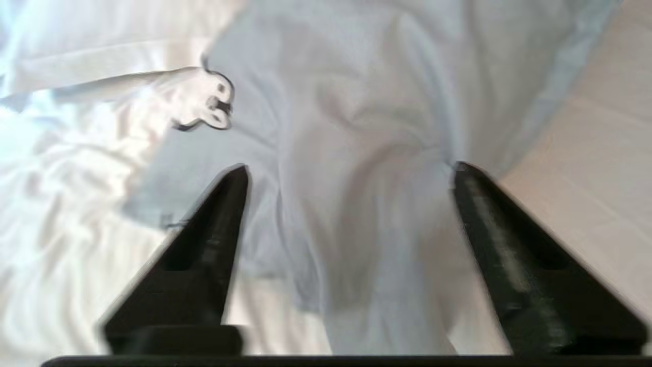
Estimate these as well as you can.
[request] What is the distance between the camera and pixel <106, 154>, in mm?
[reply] ~488 mm
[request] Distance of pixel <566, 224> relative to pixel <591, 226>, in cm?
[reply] ~1.5 cm
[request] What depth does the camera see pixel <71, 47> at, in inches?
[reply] ~20.0 in
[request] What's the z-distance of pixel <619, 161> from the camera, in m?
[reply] ~0.244 m
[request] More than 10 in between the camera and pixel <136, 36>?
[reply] Yes
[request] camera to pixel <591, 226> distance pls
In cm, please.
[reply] ~22.9 cm
